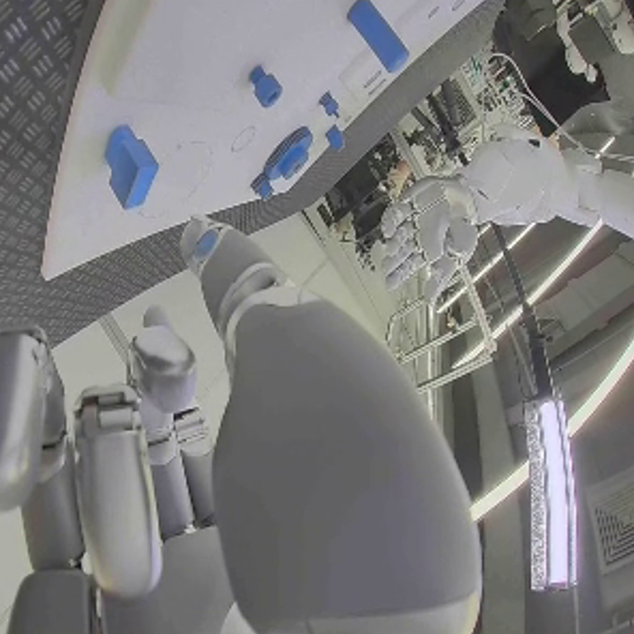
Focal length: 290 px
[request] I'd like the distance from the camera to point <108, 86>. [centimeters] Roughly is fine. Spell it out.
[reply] eight centimetres
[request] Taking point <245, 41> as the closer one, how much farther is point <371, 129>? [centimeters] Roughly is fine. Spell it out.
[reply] forty-six centimetres
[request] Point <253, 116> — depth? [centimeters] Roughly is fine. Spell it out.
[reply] twenty centimetres
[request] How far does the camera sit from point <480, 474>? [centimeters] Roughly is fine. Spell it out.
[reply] two hundred fifty-six centimetres
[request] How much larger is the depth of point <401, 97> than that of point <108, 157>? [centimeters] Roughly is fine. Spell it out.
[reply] forty centimetres
